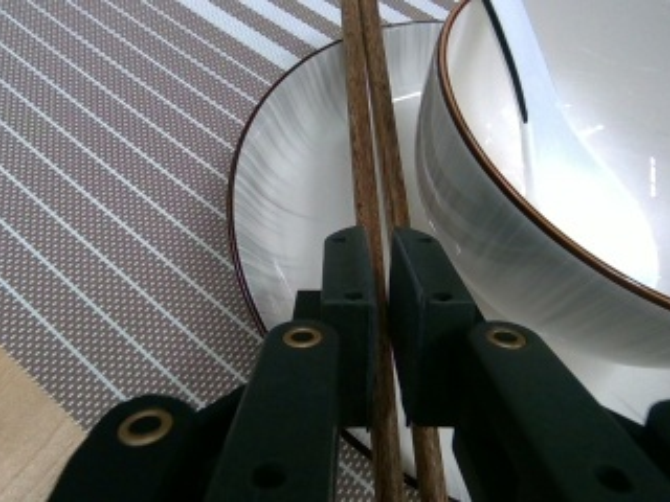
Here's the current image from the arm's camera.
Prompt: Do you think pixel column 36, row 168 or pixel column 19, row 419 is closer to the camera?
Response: pixel column 19, row 419

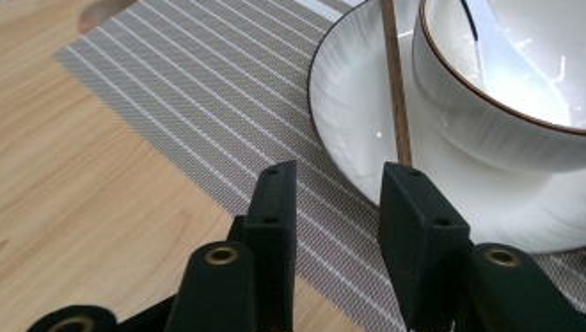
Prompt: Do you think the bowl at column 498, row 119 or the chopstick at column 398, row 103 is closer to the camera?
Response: the bowl

